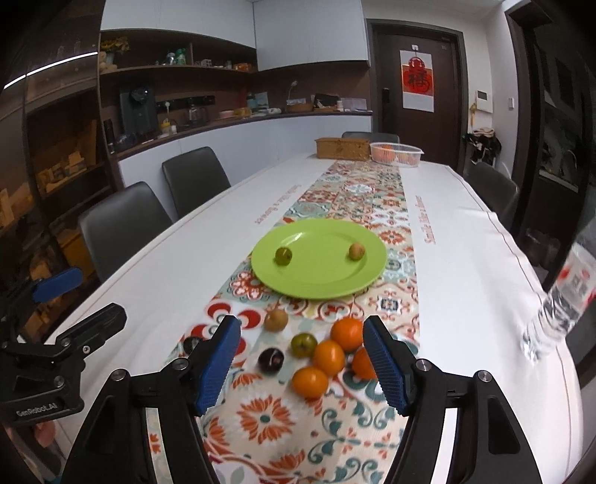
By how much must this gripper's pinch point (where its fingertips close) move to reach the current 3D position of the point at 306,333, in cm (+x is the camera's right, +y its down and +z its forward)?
(0.3, 4.6, 10.7)

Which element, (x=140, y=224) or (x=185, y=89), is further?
(x=185, y=89)

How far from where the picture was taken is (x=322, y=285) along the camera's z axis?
1.048ft

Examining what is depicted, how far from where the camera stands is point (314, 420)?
0.176 meters

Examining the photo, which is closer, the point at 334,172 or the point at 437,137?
the point at 334,172

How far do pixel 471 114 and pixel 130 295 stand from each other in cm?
265.5

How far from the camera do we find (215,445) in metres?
0.152

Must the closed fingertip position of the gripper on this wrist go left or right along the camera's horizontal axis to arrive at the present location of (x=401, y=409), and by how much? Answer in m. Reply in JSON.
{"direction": "right", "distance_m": 0.033}

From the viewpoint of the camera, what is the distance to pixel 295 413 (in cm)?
18.4

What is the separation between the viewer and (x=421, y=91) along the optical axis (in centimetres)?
163.1

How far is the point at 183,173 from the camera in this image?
3.292ft

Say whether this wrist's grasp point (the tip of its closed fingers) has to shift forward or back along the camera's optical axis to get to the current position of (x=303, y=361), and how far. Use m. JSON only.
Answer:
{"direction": "forward", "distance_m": 0.104}

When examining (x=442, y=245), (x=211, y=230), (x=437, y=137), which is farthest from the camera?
(x=437, y=137)

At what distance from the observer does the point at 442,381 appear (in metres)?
0.061

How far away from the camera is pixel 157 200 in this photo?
811 millimetres

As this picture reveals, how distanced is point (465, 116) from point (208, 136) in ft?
7.390

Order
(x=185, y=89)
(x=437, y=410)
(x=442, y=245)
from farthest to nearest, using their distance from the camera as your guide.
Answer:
(x=185, y=89), (x=442, y=245), (x=437, y=410)

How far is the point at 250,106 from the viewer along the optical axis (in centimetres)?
206.1

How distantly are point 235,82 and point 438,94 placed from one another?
81.84 inches

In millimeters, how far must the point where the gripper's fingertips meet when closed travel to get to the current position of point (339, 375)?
129

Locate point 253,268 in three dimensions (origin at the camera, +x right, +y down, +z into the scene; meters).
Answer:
(-0.072, 0.018, 0.343)

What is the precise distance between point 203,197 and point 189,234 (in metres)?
0.695

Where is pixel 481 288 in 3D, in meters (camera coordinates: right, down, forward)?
(0.293, 0.052, 0.289)

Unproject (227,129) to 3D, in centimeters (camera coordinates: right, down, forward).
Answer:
(-50.3, -86.4, 133.4)

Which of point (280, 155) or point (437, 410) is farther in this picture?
point (280, 155)

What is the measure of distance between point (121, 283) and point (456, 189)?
1.024m

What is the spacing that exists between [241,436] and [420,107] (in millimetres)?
2629
